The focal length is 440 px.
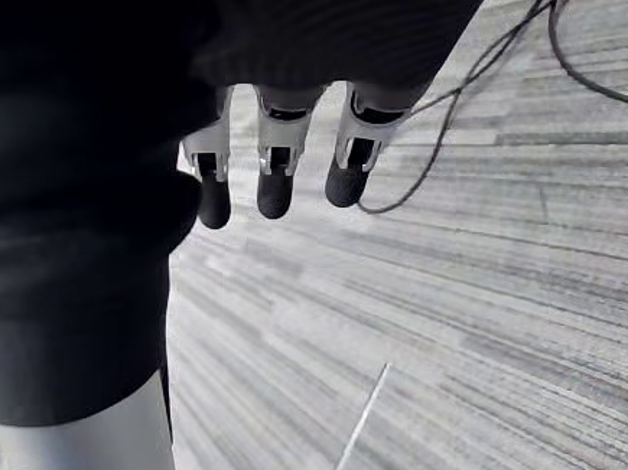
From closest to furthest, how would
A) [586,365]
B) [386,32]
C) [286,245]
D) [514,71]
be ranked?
[386,32]
[586,365]
[514,71]
[286,245]

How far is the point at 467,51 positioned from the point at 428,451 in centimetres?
54.7

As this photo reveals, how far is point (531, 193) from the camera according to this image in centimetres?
54.1

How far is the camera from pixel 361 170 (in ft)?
0.578

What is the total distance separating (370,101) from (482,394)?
0.449m

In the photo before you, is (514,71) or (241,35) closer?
(241,35)

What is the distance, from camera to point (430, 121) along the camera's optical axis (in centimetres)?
68.6

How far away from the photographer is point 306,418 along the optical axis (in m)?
0.654

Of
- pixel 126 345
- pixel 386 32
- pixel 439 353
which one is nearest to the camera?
pixel 126 345

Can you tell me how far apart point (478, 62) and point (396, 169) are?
176 mm

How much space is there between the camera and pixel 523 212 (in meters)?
0.539

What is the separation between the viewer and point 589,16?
56.7 centimetres

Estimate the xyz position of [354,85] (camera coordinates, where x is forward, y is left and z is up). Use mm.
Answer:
(136, -11, 44)

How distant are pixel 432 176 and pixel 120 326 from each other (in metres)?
0.632

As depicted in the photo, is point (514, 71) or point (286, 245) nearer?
point (514, 71)

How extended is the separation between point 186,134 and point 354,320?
0.617m

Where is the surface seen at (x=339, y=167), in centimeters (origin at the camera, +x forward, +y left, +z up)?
(17.9, -0.9, 2.6)

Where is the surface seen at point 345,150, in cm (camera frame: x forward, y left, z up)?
(16.9, -1.1, 3.1)

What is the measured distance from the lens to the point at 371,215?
2.318 ft

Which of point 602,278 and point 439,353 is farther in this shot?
point 439,353

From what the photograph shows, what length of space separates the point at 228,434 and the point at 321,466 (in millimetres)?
238

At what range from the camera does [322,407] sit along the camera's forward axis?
2.101ft

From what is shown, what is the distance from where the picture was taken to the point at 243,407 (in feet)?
2.525
